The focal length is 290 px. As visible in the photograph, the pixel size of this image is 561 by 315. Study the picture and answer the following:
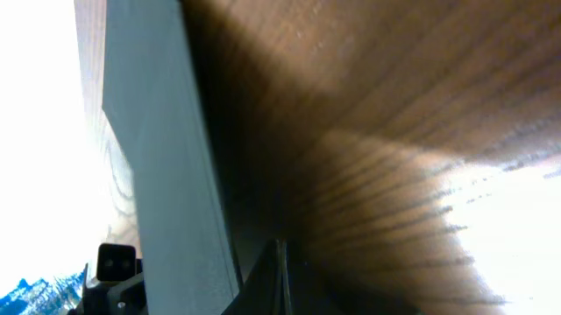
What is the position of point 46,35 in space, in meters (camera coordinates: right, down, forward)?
(-0.220, -0.115, 0.268)

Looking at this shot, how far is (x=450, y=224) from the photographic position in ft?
0.320

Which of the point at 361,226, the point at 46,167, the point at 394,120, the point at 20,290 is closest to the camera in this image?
the point at 394,120

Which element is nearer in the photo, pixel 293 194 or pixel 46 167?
pixel 293 194

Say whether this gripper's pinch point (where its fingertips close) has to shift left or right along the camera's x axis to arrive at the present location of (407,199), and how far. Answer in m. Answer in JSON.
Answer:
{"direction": "right", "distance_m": 0.048}

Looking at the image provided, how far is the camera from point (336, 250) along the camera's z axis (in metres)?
0.143

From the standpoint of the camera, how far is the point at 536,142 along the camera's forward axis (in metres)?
0.073

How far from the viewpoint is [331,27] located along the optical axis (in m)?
0.097

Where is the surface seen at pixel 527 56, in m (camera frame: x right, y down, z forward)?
(0.060, -0.024, 0.068)

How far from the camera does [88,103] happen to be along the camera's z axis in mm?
336

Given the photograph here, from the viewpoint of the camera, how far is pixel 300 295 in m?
0.062

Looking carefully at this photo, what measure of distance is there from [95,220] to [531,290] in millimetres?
818

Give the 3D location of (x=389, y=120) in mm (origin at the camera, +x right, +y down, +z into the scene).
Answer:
(38, -12, 97)

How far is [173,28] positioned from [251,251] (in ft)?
0.497

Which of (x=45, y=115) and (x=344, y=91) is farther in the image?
(x=45, y=115)

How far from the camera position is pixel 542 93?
0.224 feet

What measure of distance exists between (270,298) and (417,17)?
3.30 inches

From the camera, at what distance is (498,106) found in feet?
0.247

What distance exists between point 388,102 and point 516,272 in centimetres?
6.7

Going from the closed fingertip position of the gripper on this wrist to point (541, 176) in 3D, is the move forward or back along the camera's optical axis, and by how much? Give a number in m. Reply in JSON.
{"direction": "back", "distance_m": 0.020}

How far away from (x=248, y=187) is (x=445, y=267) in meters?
0.108

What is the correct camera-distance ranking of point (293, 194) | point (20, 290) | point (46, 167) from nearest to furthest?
point (293, 194), point (46, 167), point (20, 290)

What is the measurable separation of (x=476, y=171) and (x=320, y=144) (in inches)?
2.22

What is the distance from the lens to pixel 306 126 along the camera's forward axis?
4.84 inches

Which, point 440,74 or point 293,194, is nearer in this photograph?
point 440,74

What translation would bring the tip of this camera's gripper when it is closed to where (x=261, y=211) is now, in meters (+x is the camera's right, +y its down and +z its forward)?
(-0.010, -0.001, 0.079)

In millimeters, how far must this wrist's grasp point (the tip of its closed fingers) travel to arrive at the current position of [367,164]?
49
